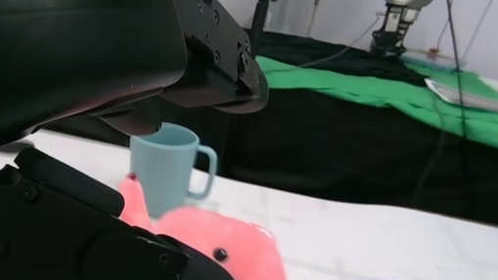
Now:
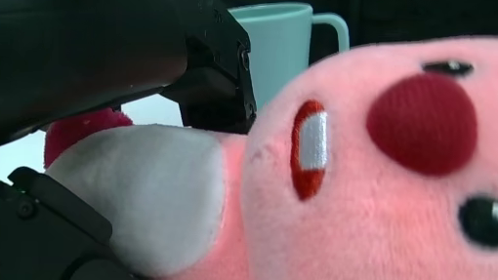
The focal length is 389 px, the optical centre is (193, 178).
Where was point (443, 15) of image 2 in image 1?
[296, 116]
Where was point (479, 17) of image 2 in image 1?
[317, 123]
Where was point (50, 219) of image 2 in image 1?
on the gripper
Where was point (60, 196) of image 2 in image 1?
on the gripper
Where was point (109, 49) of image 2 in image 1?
on the gripper
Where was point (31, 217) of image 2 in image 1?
on the gripper
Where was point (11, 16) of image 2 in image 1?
on the gripper
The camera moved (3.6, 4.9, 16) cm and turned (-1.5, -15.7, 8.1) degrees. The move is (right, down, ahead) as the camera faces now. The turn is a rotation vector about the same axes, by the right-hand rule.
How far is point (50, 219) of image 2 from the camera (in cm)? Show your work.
Match in image 1: it moves with the camera, so can't triangulate
Depth ≈ 8.3 cm
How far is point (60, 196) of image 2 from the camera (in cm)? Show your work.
Match in image 1: it moves with the camera, so can't triangulate
Depth ≈ 8.7 cm
